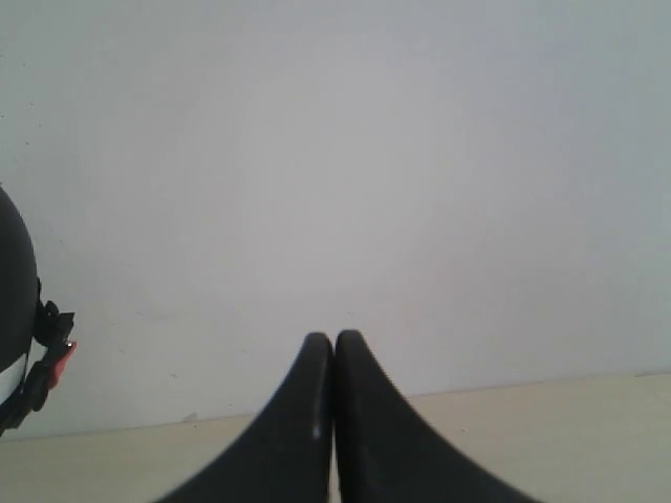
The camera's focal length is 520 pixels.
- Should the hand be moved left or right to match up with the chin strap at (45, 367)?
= left
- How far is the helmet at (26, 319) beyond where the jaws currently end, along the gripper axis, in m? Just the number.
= 0.185
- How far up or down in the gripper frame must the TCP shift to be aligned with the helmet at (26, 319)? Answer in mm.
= down: 93
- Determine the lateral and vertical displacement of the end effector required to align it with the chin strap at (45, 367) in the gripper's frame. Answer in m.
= left: 0.187, then down: 0.133
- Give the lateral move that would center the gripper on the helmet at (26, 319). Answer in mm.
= left: 189
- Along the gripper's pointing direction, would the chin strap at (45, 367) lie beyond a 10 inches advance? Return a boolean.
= false
